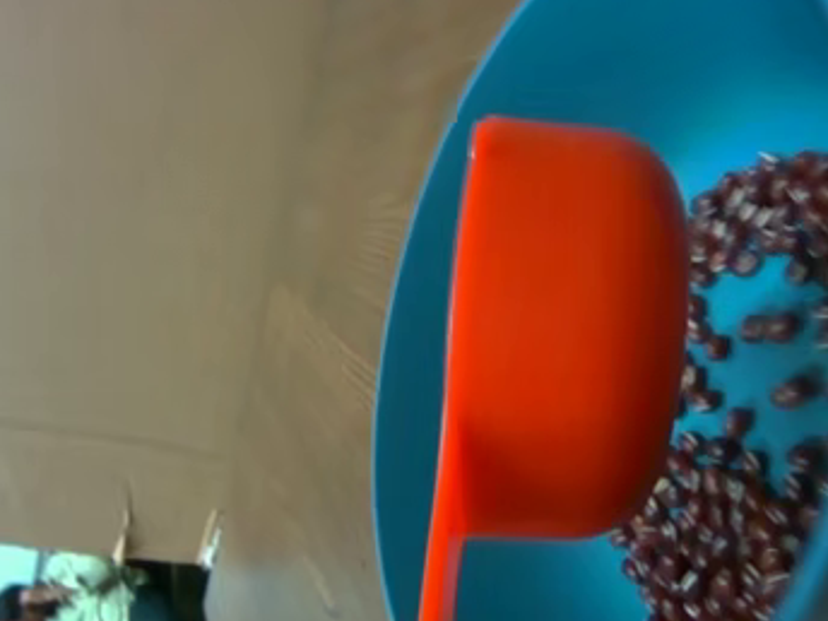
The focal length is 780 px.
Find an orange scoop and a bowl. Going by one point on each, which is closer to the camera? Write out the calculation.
Orange scoop: at (571, 232), depth ≈ 9.4 cm
Bowl: at (732, 63), depth ≈ 17.5 cm
Compare the depths: 9.4 < 17.5
Closer to the camera: orange scoop
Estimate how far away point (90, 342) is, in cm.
87.6
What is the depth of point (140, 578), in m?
3.410
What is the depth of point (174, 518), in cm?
98.0
